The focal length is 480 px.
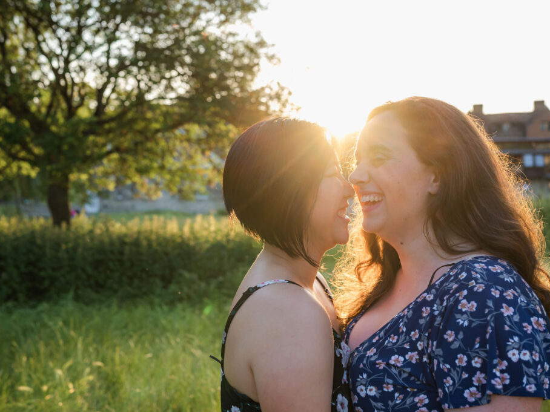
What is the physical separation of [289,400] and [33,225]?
10.0 meters

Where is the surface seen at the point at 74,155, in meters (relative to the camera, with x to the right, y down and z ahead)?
(-3.92, -1.00, 9.38)

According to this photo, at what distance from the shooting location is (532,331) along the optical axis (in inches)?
60.4

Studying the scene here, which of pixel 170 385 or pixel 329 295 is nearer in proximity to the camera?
pixel 329 295

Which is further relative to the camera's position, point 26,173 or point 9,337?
point 26,173

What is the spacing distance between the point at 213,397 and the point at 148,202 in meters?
41.9

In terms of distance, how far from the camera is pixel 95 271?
359 inches

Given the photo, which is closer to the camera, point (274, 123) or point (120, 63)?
point (274, 123)

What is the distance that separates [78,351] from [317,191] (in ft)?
15.2

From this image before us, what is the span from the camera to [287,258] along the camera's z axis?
192 centimetres

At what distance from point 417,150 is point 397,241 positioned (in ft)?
1.51

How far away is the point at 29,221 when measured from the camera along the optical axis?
11.6 m

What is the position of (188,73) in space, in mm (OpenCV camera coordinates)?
(-1883, -2874, 10372)

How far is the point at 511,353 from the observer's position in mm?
1509

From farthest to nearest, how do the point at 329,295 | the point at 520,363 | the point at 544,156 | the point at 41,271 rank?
the point at 544,156, the point at 41,271, the point at 329,295, the point at 520,363

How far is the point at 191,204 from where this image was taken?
144 ft

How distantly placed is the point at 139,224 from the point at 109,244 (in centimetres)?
104

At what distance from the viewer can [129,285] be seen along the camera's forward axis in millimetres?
9273

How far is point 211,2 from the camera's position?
1085cm

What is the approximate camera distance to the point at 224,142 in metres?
11.7

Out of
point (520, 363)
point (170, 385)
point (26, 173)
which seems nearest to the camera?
point (520, 363)

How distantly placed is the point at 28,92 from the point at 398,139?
940 cm

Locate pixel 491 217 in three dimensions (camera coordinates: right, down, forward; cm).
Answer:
(88, 5, 195)
